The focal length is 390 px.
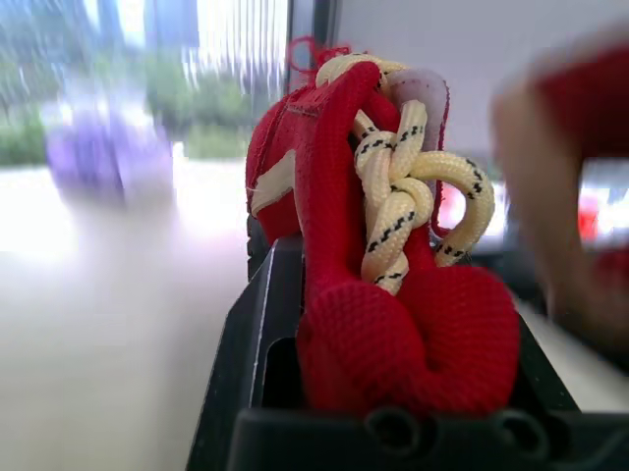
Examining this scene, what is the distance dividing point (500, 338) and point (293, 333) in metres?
0.033

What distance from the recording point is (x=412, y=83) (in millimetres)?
74

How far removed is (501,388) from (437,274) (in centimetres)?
2.1

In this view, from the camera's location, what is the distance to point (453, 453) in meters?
0.053

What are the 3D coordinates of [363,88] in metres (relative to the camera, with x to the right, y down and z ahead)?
(0.010, -0.027, 0.073)

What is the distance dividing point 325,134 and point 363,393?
0.145ft

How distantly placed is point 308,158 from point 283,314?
28 mm

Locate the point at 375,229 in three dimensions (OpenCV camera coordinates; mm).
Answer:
(10, 0, 62)

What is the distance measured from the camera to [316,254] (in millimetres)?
63

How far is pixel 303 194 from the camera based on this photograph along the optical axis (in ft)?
0.226

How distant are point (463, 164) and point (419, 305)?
2.7 centimetres

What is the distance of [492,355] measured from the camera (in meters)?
0.061

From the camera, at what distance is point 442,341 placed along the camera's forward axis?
6.1 centimetres

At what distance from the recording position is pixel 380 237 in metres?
0.061

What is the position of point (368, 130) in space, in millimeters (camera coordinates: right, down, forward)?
(10, -18, 70)

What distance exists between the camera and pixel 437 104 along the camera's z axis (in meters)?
0.072

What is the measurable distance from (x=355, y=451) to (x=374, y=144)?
4.8cm

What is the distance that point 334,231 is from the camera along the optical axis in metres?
0.063
